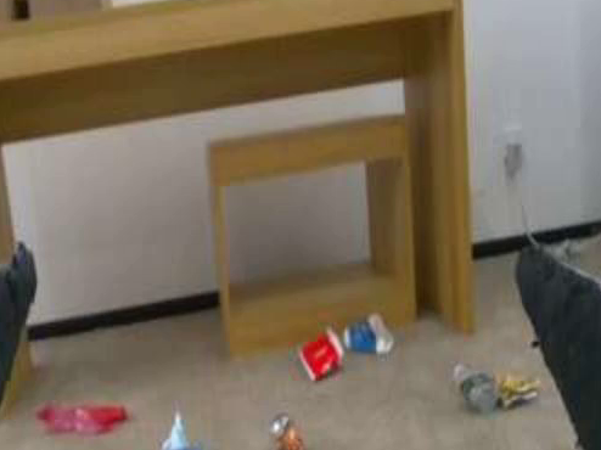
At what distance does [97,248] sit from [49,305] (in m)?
0.239

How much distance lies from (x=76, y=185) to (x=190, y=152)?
0.422 m

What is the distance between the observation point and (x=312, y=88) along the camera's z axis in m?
1.897

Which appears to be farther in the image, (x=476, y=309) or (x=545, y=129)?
(x=545, y=129)

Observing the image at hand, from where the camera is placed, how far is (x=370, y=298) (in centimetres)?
178.9

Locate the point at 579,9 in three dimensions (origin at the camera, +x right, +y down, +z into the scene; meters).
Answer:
(1.028, -0.600, 2.352)

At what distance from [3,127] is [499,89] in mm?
1760

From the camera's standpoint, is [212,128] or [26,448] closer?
[26,448]

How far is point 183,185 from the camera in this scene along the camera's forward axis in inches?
83.32

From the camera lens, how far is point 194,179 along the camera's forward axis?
2123 millimetres

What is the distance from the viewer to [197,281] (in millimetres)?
2145

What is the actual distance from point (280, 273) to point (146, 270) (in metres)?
0.498

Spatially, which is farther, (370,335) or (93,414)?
(370,335)

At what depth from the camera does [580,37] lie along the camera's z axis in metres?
2.365

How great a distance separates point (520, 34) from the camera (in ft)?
7.597

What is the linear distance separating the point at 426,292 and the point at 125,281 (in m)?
1.052

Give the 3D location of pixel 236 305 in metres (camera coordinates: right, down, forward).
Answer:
(-0.205, 0.190, 1.816)

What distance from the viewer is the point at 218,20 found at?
149.8cm

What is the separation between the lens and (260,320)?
1.720 metres

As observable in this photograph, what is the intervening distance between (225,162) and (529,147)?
4.254ft

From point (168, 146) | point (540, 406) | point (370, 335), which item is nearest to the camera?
point (540, 406)

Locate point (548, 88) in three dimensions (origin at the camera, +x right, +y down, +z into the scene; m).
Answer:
(0.923, -0.384, 2.358)

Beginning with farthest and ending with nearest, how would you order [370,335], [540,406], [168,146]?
[168,146]
[370,335]
[540,406]
